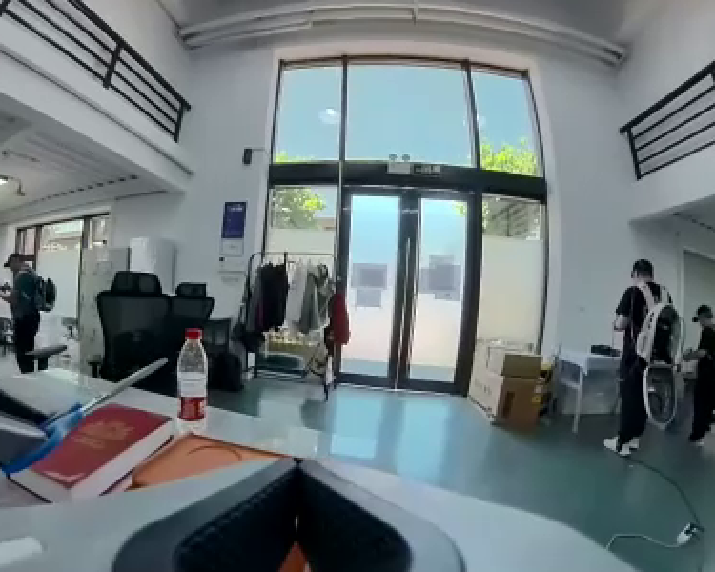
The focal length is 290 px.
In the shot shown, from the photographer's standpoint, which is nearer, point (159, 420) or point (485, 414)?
point (159, 420)

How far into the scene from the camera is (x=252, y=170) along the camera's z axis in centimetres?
327.3

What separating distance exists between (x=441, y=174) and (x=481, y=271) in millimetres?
1253

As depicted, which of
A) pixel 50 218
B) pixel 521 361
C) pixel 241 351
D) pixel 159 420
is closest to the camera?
pixel 159 420

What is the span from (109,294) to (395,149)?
11.230 feet

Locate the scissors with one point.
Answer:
(77, 416)

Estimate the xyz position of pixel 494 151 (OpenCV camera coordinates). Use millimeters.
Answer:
(1798, -1733, 3540)

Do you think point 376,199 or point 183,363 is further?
point 376,199

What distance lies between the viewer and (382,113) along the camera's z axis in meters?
3.581

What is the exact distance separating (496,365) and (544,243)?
6.031 ft

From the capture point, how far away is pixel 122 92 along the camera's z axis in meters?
2.232

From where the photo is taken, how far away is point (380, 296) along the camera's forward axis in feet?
11.203

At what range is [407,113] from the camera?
358.2cm

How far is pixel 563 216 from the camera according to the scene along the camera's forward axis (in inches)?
125.86

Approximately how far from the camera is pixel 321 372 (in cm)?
278.4

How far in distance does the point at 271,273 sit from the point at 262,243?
23.88 inches

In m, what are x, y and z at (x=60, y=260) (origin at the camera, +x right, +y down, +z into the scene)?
(-5.171, -0.622, 3.481)

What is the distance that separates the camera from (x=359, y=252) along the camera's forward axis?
136.16 inches
